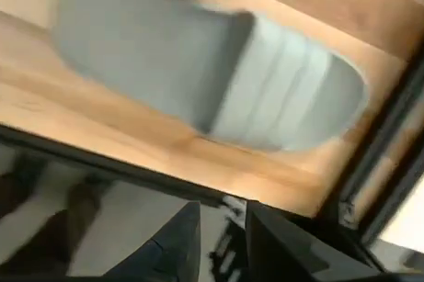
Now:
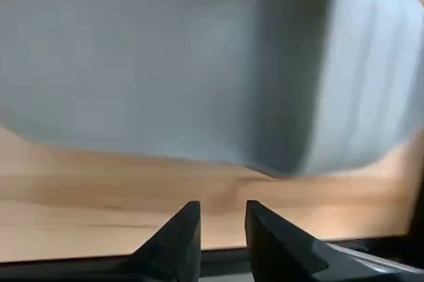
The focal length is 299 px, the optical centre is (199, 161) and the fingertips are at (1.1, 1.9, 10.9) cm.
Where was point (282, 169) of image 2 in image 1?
[205, 131]
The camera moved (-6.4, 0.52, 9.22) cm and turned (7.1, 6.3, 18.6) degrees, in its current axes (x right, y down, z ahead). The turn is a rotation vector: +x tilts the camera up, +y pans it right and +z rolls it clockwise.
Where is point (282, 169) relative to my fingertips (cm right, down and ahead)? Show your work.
In image 1: (205, 131)
Lens distortion: small
With the camera's turn undone = (205, 131) rotated by (-7.1, -6.3, -18.6) degrees = (169, 172)
Parallax in x = 169 - 282 = -113 px
Pixels from centre = 169 - 199 = -30 px
Depth = (focal length * move right - pixels from centre * move ahead) / parallax = (299 * (-6.4) - (-30) * 9.22) / (-113) = (-1913.6 - (-276.6)) / (-113) = -1637 / (-113) = 14.5 cm
Right of the camera = (x - centre x) * depth / focal length = (282 - 199) * 14.5 / 299 = 4.0 cm
Down from the camera = (y - centre y) * depth / focal length = (169 - 161) * 14.5 / 299 = 0.4 cm
Offset = (right, down, depth) - fingertips = (4.0, 0.4, 14.5) - (1.1, 1.9, 10.9) = (2.9, -1.5, 3.6) cm
If I closed now, would that point be between the fingertips? no
